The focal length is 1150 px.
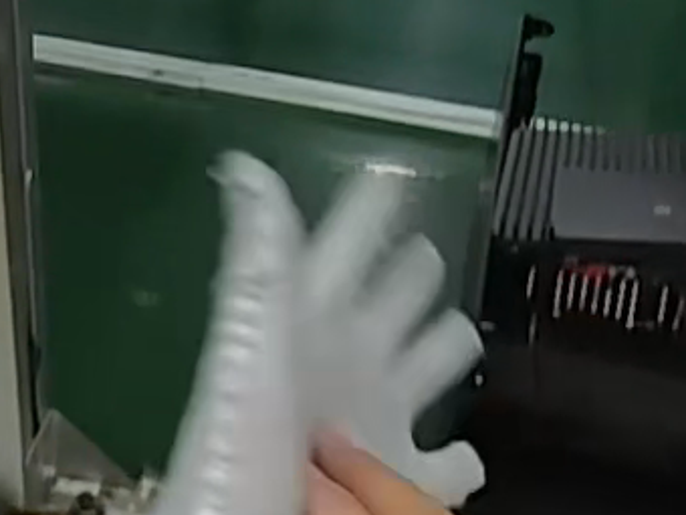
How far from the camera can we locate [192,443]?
29.2 centimetres

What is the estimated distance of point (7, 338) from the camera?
47.2cm

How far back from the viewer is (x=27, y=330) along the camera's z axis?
487 mm

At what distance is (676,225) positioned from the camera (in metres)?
0.537

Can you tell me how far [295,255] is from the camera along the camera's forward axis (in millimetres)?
304

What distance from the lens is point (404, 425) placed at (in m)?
0.383

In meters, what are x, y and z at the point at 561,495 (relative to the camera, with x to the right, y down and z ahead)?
(0.122, 0.134, 0.655)

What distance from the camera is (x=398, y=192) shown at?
0.393 m

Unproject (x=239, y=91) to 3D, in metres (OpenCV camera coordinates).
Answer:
(-0.083, -0.130, 0.902)

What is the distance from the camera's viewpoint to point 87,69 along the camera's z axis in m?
0.883

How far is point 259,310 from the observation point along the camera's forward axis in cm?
29.6

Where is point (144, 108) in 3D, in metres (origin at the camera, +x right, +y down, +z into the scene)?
(-0.159, -0.119, 0.906)
